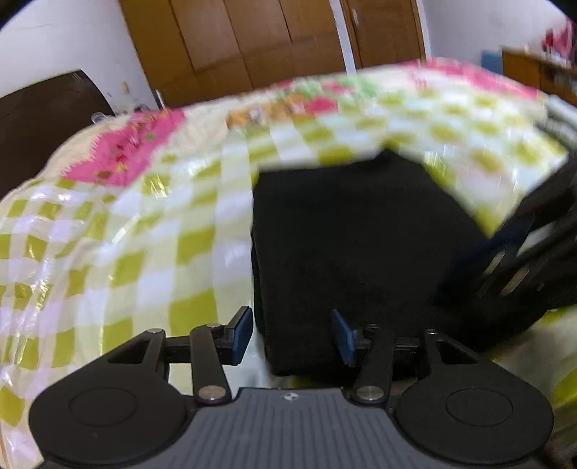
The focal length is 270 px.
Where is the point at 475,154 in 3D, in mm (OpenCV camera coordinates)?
(300, -152, 339)

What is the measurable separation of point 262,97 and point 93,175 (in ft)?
2.372

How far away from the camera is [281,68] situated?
190.4cm

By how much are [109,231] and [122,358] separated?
0.419 metres

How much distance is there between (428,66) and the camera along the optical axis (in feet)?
3.263

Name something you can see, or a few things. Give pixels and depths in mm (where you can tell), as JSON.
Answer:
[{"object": "checked sheet", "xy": [144, 253], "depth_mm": 344}, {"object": "black pants", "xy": [353, 245]}]

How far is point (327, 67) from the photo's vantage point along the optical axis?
6.400 ft

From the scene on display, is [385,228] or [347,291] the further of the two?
[385,228]

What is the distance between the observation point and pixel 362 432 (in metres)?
0.045

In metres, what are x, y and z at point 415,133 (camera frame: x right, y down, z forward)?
(0.228, -0.212, 0.423)

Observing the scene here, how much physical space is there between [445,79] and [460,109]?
0.393 metres

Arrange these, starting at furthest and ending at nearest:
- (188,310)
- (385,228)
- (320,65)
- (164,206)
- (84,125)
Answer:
1. (320,65)
2. (84,125)
3. (164,206)
4. (188,310)
5. (385,228)

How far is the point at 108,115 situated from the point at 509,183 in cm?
161.6

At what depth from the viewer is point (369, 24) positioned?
204.1 cm

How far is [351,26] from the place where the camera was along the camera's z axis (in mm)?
2063

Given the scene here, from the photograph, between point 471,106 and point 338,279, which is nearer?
point 338,279

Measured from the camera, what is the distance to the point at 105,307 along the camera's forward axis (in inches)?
11.22

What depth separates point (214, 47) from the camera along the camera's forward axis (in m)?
1.698
